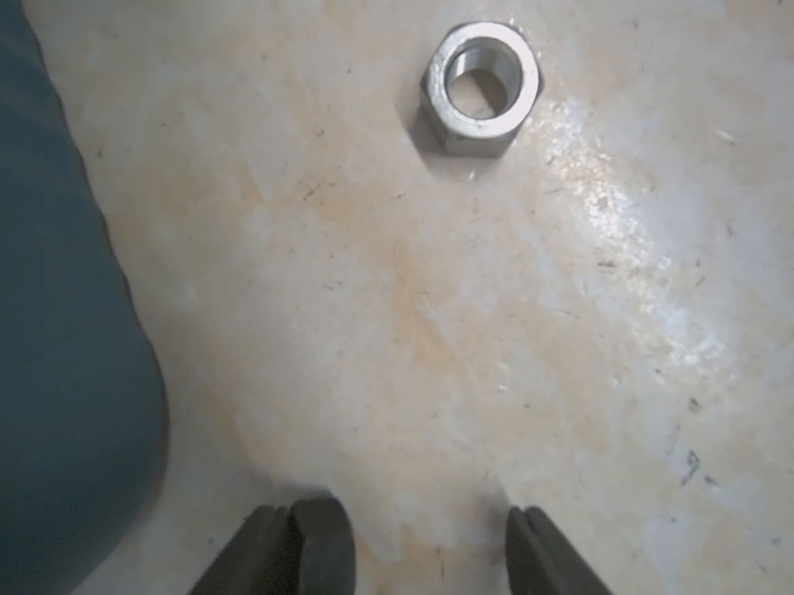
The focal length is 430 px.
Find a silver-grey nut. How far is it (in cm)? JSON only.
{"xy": [488, 46], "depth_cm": 9.3}
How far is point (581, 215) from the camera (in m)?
0.100
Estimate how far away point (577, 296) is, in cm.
9.9
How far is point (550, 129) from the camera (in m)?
0.101
